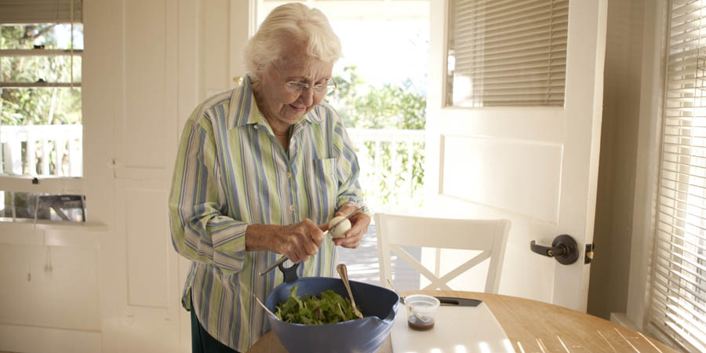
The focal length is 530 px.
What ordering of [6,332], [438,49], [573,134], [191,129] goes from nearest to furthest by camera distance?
[191,129], [573,134], [438,49], [6,332]

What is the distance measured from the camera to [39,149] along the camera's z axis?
9.66 feet

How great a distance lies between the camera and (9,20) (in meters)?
2.89

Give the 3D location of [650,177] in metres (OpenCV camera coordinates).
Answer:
(1.01, 0.00, 1.78)

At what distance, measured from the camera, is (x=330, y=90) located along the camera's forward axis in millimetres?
1519

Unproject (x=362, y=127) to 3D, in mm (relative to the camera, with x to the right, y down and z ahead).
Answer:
(131, -713, 7648)

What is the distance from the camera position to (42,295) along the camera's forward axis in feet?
9.89

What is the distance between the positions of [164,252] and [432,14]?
1.89m

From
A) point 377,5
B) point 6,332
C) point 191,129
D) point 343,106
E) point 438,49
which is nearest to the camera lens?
point 191,129

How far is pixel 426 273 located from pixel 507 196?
456 mm

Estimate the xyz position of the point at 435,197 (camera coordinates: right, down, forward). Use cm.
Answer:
(40, 10, 256)

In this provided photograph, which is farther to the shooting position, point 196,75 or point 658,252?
point 196,75

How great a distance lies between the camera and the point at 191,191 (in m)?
1.35

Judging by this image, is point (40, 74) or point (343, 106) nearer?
point (40, 74)

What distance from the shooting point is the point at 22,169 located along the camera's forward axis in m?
2.98

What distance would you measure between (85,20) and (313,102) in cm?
201

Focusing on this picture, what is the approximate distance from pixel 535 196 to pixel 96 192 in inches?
90.1

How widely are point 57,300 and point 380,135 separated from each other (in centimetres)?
338

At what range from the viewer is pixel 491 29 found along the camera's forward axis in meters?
2.19

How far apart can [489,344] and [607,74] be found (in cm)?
129

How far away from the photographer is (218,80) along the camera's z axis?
9.16 feet

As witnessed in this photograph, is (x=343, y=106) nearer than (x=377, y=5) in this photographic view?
No

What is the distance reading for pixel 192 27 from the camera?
2748 mm
